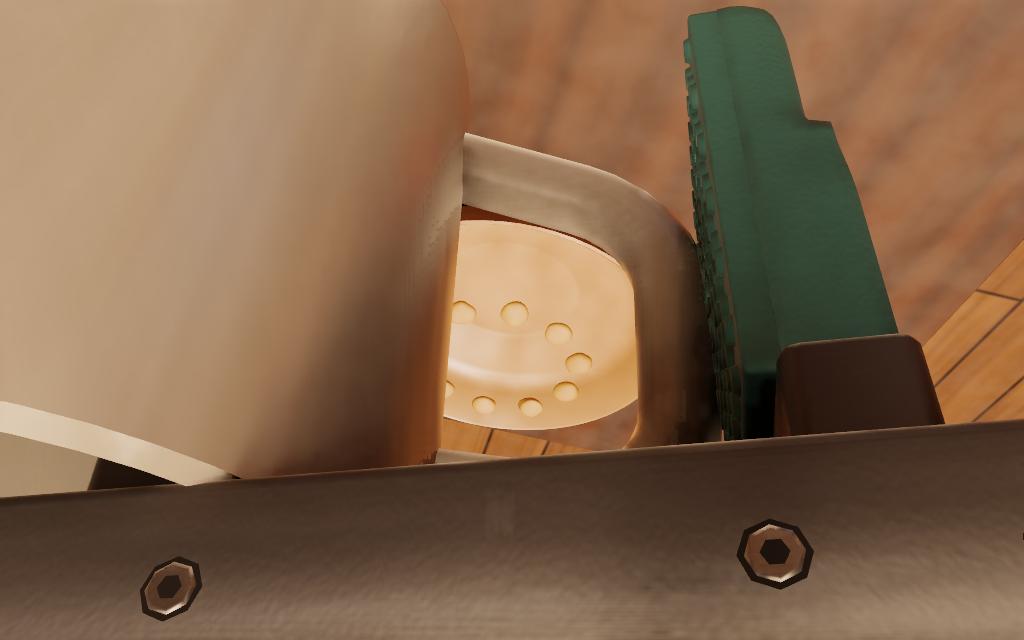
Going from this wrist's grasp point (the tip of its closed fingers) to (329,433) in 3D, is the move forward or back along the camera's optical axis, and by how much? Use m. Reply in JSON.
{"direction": "back", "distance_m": 0.044}

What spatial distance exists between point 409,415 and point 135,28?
0.161 feet

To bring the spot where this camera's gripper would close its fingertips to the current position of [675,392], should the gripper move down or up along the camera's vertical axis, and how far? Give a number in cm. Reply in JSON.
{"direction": "down", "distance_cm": 3.2}

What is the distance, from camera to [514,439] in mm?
2284

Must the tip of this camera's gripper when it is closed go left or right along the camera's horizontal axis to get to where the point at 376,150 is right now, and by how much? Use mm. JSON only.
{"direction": "left", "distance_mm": 19}

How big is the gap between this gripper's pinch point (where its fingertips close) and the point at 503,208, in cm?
1.6

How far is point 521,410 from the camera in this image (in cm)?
67.4

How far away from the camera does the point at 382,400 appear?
0.311 feet

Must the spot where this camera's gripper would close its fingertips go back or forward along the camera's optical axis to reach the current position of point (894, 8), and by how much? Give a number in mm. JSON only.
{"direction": "forward", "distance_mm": 353}

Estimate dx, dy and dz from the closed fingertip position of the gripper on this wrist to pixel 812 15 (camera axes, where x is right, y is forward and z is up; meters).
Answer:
(0.155, 0.362, 0.137)

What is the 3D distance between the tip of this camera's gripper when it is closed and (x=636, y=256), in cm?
2.1

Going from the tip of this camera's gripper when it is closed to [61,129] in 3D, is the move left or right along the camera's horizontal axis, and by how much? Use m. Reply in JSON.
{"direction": "left", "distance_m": 0.044}

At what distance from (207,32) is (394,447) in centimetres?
4.8

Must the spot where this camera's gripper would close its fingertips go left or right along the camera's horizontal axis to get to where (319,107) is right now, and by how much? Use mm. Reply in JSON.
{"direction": "left", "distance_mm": 24}

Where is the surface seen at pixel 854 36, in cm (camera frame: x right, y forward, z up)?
(18.2, 49.8, 15.1)

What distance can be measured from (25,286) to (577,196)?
82mm

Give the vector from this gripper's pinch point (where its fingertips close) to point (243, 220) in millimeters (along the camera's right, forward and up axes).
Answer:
(-28, -41, -14)

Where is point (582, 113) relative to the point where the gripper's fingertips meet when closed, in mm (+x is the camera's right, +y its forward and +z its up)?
(39, 428, 100)

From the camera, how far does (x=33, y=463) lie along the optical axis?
14.7 cm

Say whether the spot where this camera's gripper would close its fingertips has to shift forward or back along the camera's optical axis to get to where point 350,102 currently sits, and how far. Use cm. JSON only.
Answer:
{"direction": "back", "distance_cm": 2.1}
